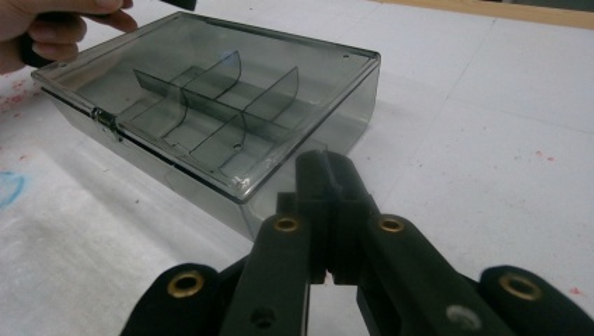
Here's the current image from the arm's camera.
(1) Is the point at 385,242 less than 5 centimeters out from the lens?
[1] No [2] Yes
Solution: [1] No
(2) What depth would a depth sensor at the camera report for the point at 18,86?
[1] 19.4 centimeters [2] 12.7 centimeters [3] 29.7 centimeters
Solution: [3] 29.7 centimeters
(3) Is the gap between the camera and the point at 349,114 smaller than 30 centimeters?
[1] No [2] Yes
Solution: [2] Yes
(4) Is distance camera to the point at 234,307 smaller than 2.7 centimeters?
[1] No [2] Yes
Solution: [1] No
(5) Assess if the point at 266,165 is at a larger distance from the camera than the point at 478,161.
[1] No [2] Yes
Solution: [1] No
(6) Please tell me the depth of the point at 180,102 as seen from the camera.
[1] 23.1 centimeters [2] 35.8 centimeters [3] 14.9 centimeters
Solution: [1] 23.1 centimeters
